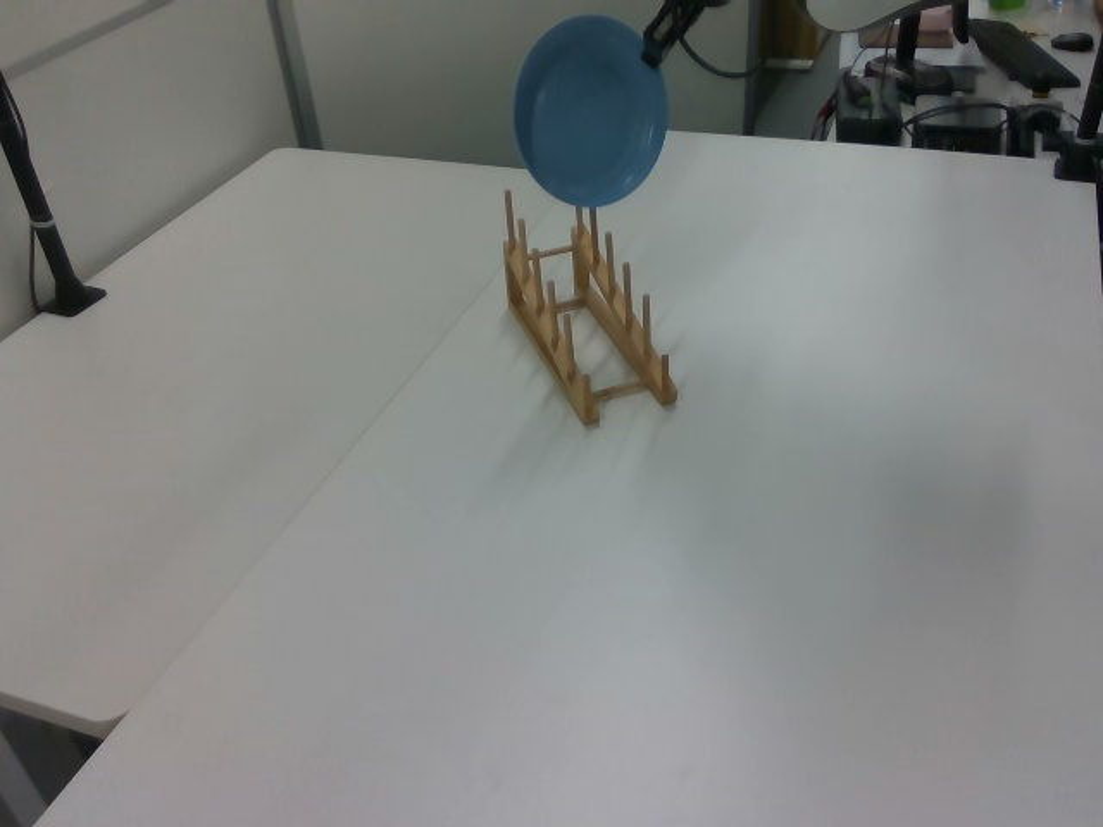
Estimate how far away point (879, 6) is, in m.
0.871
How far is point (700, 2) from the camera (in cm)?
103.2
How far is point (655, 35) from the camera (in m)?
1.058
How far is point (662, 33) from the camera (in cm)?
105.7
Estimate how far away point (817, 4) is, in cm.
88.2
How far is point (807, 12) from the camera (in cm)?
90.4
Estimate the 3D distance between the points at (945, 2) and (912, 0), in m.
0.027
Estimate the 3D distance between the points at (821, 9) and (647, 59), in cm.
29.5
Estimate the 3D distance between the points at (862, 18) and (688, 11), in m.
0.216
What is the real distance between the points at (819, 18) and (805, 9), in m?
0.015
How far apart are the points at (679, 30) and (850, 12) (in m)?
0.256
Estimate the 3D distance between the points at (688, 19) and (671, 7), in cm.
3.3
